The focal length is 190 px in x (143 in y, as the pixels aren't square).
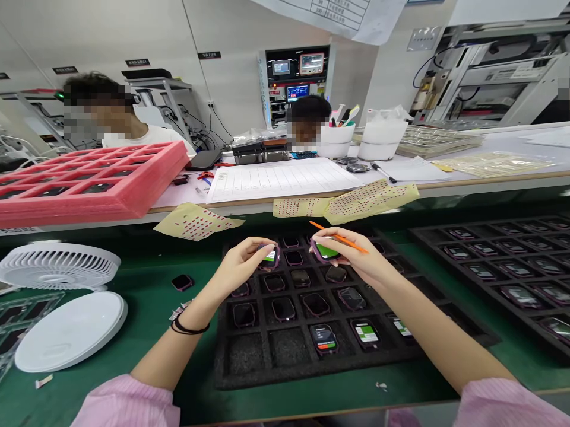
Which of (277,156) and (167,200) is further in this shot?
(277,156)

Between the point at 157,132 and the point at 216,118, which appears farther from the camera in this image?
the point at 216,118

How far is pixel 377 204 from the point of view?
16.50 inches

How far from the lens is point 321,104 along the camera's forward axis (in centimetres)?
85.3

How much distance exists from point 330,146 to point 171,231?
0.494 m

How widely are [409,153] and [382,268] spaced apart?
1.545 feet

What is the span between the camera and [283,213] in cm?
39.7

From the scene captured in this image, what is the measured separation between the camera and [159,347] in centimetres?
22.9

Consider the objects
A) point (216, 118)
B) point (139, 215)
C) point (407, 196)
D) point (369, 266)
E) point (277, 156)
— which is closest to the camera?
point (369, 266)

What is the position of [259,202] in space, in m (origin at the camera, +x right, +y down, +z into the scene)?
(-0.050, -0.027, 0.361)

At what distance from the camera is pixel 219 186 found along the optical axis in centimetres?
39.4

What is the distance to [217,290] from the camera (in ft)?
0.789

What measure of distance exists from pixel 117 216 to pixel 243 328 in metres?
0.332

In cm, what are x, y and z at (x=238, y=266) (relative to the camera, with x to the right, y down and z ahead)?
(-6.6, 10.0, 26.0)

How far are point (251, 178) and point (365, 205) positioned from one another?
26.1 cm

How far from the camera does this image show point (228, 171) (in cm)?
47.0

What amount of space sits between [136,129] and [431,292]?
4.506 feet

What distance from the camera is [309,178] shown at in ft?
1.377

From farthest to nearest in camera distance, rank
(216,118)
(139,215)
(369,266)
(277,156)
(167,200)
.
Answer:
(216,118) > (277,156) > (167,200) > (139,215) > (369,266)

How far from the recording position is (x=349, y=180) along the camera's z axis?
1.317 ft

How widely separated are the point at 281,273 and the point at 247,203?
0.230 meters

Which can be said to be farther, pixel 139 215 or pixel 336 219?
pixel 336 219

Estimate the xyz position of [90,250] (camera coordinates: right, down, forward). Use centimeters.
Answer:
(-36.4, 9.3, 31.9)
